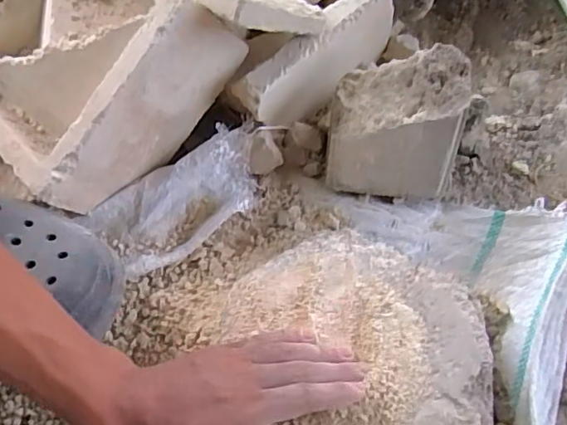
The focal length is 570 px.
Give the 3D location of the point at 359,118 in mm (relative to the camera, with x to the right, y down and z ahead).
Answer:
(63, -77, 469)

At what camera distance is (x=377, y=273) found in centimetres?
43.1

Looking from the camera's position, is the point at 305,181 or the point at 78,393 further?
the point at 305,181

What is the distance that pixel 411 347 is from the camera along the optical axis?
0.404 m

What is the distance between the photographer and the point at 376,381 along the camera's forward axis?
388 millimetres

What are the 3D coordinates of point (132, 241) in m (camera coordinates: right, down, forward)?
(-0.129, 0.024, 0.489)

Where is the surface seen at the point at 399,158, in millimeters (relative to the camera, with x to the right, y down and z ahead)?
(97, -45, 477)

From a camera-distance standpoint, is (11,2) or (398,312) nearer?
(398,312)

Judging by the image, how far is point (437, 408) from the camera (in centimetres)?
38.9

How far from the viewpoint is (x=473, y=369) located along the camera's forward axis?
1.304 ft

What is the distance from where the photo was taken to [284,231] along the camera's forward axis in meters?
0.498

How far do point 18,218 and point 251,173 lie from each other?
19.5cm

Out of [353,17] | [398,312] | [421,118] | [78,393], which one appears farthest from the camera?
[353,17]

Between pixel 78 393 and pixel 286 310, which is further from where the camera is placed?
pixel 286 310

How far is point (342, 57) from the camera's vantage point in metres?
0.536

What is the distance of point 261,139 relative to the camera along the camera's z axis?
505 mm

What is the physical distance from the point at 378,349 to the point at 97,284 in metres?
0.202

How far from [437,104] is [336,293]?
0.172 metres

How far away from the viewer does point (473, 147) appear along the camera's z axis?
54.3 centimetres

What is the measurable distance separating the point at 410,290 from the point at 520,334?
10.9 cm

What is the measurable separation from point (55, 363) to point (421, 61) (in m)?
0.352

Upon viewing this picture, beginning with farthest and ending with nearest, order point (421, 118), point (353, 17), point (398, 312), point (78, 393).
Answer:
point (353, 17)
point (421, 118)
point (398, 312)
point (78, 393)

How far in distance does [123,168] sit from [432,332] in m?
0.280
